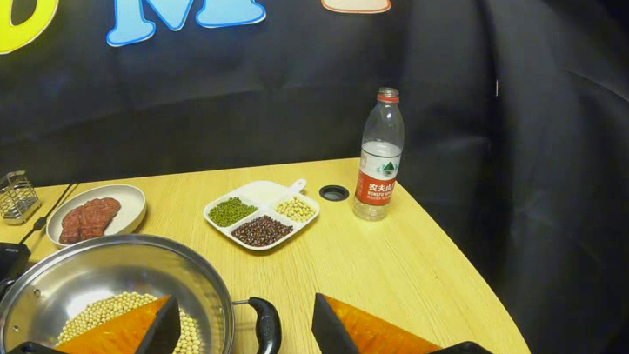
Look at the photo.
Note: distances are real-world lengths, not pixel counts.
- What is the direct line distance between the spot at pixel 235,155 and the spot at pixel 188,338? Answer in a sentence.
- The distance of the spot at pixel 235,155 from the spot at pixel 188,338 is about 47.8 centimeters.
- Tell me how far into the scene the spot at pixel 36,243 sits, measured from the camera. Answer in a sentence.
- The spot at pixel 36,243 appears at a camera distance of 30.0 centimeters.
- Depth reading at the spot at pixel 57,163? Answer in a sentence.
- The camera is separated from the spot at pixel 57,163 by 50.0 centimeters.
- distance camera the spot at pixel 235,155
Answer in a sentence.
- The distance between the lens and the spot at pixel 235,155 is 62.2 centimeters.
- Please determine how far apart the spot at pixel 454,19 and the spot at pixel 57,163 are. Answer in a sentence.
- The distance of the spot at pixel 454,19 from the spot at pixel 57,163 is about 112.5 centimeters.
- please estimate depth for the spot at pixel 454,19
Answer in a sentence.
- In this image, the depth of the spot at pixel 454,19 is roughly 55.3 centimeters.
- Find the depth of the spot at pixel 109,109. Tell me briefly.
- The depth of the spot at pixel 109,109 is 49.2 centimeters.
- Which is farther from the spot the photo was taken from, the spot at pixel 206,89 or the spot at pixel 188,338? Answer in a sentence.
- Out of the spot at pixel 206,89 and the spot at pixel 188,338, the one further from the camera is the spot at pixel 206,89.
